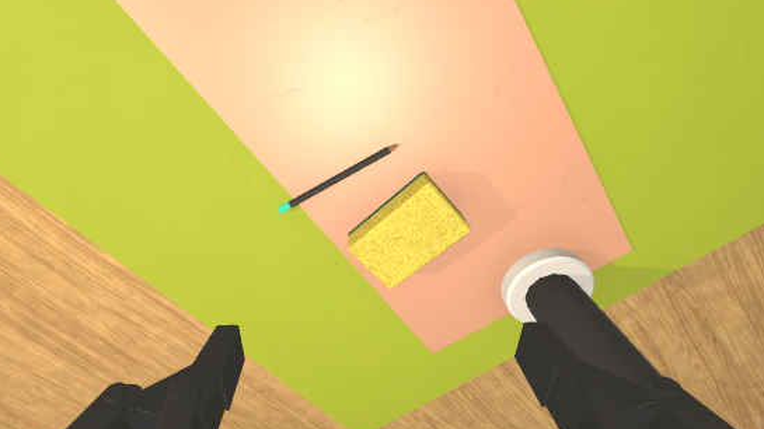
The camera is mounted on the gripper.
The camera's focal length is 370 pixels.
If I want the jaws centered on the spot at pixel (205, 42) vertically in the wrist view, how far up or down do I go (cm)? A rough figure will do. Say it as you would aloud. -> Eight centimetres up
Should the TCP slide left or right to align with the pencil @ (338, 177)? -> Left
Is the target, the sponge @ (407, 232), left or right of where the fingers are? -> Right
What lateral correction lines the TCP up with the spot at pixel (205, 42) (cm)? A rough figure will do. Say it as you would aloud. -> Twelve centimetres left
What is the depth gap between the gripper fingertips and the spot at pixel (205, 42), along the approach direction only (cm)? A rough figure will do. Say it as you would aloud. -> Twenty-six centimetres
